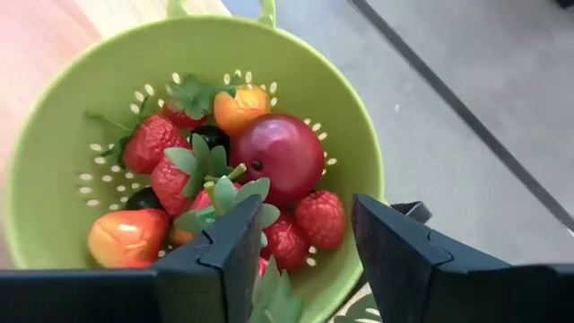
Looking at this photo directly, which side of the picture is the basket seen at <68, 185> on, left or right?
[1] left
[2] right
[1] left
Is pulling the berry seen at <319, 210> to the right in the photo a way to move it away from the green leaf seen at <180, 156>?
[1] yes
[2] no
[1] yes
